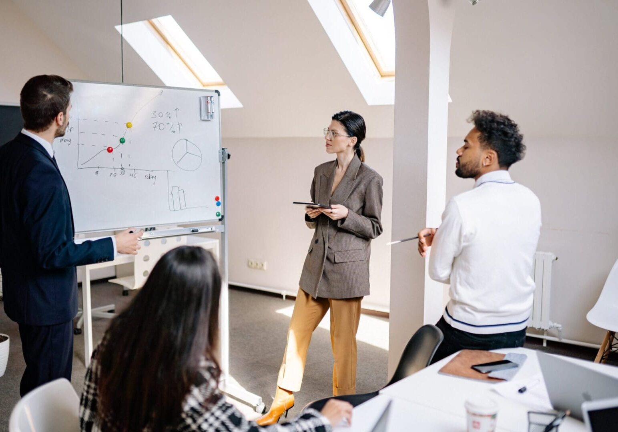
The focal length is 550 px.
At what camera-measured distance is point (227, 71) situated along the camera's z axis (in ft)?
14.7

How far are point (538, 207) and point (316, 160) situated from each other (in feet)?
10.2

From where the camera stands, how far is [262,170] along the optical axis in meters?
5.33

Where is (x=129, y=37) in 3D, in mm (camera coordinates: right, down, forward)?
(-1521, -1511, 4637)

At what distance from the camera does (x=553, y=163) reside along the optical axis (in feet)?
12.4

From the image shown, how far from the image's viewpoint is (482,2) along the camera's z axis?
3.04m

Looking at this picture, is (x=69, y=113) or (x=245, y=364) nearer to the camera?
(x=69, y=113)

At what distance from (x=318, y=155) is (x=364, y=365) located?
2.02 meters

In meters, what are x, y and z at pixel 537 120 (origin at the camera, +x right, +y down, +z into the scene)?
(1.54, -0.64, 3.68)

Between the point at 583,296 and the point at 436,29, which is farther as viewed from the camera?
the point at 583,296

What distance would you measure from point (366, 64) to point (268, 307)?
231 centimetres

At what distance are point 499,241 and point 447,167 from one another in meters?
2.40

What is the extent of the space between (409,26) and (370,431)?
75.2 inches

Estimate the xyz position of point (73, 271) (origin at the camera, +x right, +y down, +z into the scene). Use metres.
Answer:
(-0.95, 0.22, 2.21)

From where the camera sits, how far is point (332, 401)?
1.35 meters

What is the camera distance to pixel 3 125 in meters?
3.85

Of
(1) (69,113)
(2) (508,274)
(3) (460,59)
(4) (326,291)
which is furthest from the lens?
(3) (460,59)

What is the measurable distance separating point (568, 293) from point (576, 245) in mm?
345

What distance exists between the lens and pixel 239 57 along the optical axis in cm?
429

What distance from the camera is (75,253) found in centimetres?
205

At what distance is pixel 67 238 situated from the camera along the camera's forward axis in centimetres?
208

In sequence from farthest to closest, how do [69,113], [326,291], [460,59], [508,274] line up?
[460,59] > [326,291] > [69,113] > [508,274]

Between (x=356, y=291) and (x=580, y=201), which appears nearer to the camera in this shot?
(x=356, y=291)
